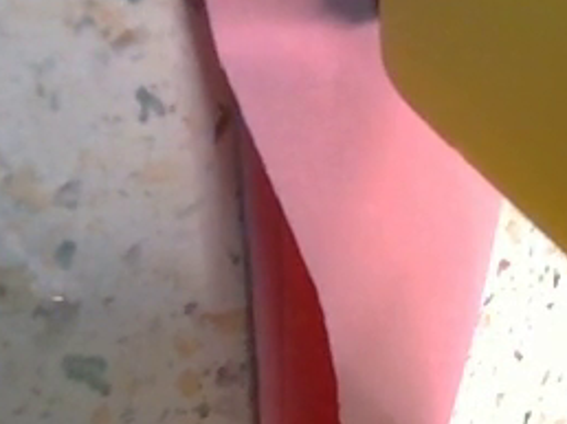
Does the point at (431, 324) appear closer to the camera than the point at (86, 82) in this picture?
no
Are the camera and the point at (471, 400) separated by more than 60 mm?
yes
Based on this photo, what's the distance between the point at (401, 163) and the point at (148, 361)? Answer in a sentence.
The distance is about 27 mm.
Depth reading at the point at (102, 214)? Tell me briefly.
57 mm from the camera.
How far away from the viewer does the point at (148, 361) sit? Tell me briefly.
Looks like 63 mm.
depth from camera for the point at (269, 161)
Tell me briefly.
Roughly 65 mm from the viewpoint.
